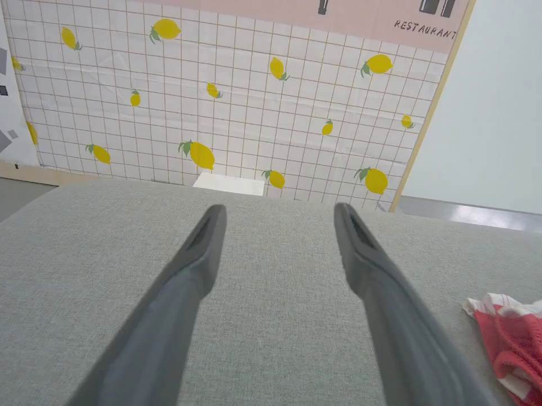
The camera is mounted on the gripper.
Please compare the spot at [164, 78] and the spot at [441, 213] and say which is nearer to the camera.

spot at [164, 78]

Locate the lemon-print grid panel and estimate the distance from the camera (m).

[224, 101], 0.80 m

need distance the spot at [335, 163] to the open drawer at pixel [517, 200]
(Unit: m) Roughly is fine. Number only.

open drawer not visible

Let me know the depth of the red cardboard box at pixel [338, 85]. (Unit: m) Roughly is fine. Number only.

not in view

